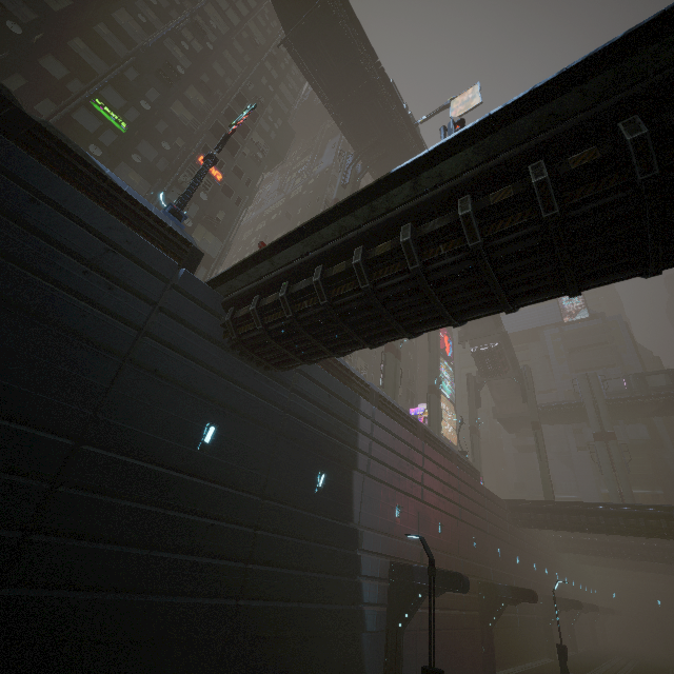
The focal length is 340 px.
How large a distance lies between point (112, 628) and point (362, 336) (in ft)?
30.1

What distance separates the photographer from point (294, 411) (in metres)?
13.8

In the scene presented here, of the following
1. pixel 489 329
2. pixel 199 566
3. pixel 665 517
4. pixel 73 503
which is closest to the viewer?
pixel 73 503

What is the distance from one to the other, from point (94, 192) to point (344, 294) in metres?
8.18

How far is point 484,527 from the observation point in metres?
27.3

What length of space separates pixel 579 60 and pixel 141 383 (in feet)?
39.4

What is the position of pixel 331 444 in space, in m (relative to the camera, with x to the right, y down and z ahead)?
(-0.26, 4.81, 15.02)

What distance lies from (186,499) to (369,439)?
984 cm

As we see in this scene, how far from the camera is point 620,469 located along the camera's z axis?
3791cm

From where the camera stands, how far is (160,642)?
8.50 m

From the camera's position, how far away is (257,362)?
12648 millimetres

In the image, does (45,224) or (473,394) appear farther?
(473,394)

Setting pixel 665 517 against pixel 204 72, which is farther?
pixel 204 72

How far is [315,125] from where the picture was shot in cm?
5378

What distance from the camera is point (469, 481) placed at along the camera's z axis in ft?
88.3

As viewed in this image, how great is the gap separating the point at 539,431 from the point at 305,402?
3735 centimetres

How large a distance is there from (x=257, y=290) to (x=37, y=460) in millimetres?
6841

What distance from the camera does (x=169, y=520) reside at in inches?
359

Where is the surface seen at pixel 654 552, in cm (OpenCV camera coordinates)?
(3725, 2526, 3953)

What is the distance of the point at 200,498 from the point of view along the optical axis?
9.93 m

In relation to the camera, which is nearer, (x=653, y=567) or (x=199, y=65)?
(x=199, y=65)

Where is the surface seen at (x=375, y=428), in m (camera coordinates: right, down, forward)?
(2.07, 4.90, 18.14)

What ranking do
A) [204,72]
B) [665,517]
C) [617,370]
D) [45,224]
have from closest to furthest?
[45,224], [665,517], [204,72], [617,370]
